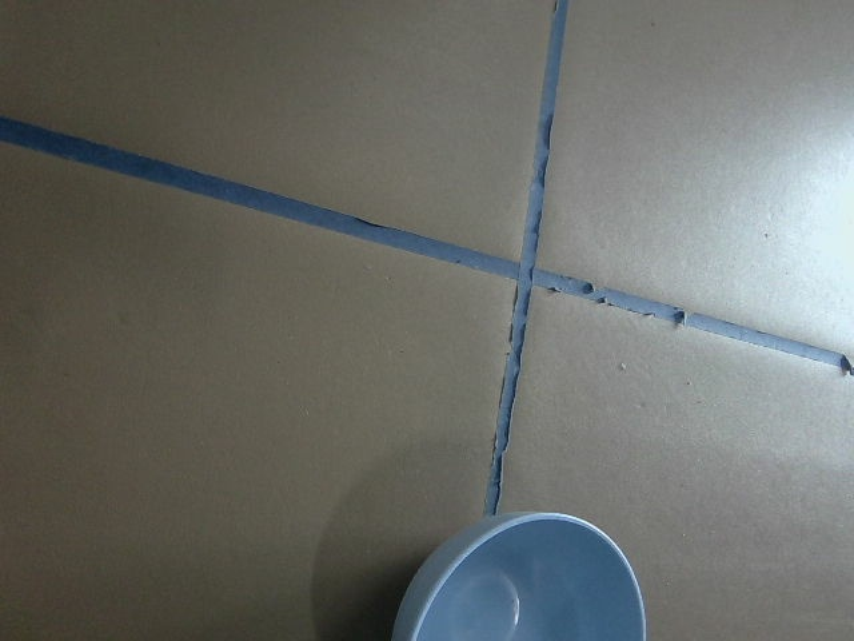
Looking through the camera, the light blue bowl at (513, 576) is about 328 mm away.
